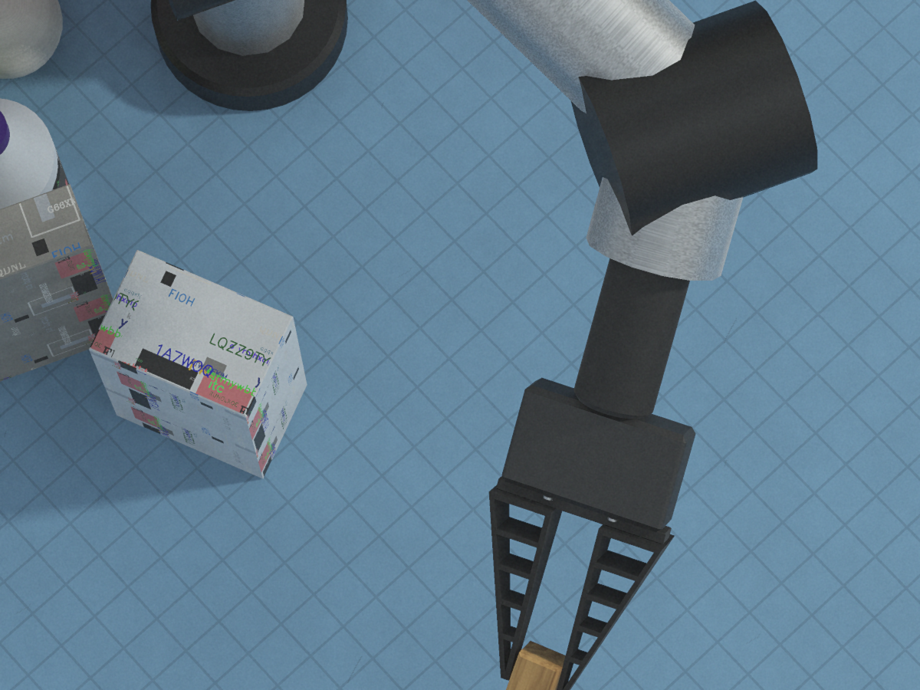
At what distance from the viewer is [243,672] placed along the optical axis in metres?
2.131

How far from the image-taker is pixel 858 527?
7.048 ft

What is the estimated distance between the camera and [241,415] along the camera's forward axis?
201.1cm

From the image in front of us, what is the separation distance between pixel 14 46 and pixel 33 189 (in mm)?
130

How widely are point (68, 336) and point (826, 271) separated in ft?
1.457

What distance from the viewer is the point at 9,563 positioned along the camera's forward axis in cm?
214.8

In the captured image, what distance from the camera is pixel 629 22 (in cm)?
175.3

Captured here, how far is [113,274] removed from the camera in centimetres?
219.1

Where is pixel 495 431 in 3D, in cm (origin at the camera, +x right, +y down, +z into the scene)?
(2.1, 5.0, 216.5)

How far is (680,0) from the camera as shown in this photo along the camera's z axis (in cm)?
223.1

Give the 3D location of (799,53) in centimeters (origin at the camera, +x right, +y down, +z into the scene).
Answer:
(20.2, -17.4, 222.2)

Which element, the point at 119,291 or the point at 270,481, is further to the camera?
the point at 270,481

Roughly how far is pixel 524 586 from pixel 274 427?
6.74 inches

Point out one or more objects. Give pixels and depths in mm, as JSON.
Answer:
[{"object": "box", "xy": [200, 363], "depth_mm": 2018}]

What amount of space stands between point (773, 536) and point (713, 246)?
0.401 metres

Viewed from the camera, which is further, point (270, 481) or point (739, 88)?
point (270, 481)

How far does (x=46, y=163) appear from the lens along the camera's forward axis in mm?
2078
